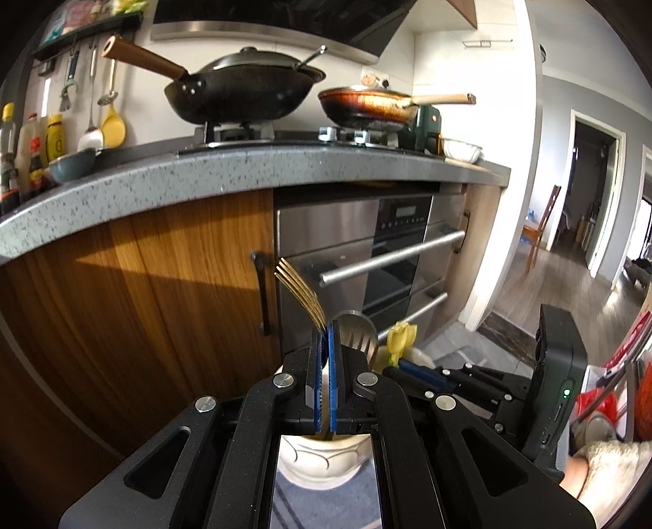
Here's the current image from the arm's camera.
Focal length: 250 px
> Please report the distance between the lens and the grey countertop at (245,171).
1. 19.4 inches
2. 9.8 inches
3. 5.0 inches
2.
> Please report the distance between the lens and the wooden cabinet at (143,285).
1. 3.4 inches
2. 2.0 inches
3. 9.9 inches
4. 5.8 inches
3.
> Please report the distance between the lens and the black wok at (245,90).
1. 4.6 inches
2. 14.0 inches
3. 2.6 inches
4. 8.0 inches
2.
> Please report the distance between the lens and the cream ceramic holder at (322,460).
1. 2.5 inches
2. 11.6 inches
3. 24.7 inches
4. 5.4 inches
4.
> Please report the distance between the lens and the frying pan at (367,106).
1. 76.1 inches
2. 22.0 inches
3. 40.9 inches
2.
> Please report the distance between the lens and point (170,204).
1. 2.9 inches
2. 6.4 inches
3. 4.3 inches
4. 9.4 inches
4.
